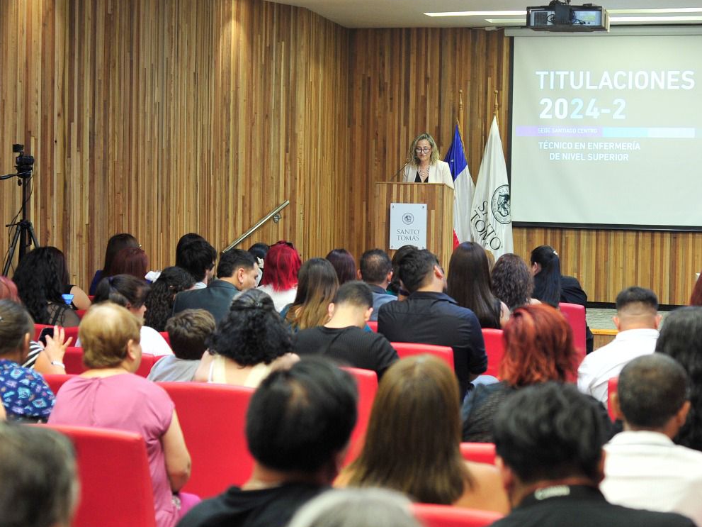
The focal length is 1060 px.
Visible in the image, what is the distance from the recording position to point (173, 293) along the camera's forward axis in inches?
242

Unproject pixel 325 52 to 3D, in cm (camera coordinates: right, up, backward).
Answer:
(-31, 260, -1322)

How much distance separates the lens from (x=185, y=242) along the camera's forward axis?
23.2ft

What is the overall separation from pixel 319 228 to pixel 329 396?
441 inches

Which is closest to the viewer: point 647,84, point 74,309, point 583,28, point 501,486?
point 501,486

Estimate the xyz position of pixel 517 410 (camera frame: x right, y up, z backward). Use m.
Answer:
(0.34, -0.30, -2.18)

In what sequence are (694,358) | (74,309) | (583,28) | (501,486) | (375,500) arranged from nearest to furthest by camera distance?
(375,500) → (501,486) → (694,358) → (74,309) → (583,28)

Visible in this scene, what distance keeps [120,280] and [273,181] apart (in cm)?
667

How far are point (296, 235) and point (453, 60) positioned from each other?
9.93 feet

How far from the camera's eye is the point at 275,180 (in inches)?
485

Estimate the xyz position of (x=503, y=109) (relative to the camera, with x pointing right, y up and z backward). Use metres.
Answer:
(1.91, 1.93, -13.23)

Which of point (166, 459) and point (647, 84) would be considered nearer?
point (166, 459)

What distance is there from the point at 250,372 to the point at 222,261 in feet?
8.43

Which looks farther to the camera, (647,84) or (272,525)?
(647,84)

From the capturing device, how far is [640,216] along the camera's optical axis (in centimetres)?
1266

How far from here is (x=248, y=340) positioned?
4214 mm

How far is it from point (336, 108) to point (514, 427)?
11.7 metres

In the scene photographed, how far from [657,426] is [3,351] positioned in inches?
92.5

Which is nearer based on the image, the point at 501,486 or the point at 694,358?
the point at 501,486

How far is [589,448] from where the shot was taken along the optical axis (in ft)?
6.88

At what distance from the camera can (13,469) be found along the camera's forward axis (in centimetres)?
150

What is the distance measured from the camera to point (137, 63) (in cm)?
1017

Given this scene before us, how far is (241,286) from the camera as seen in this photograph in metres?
6.72
